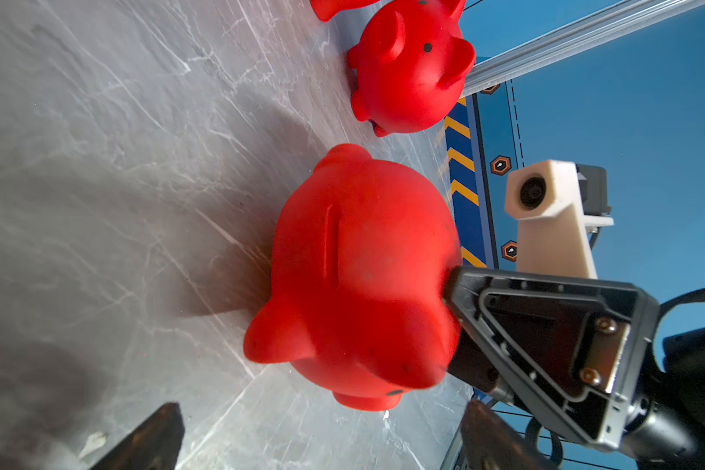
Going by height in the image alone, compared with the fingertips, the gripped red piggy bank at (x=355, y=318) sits higher.
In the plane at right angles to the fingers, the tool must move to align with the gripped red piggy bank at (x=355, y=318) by 1.2 centimetres to the right and 1.2 centimetres up.
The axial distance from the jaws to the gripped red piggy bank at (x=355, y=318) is 3.3 centimetres.
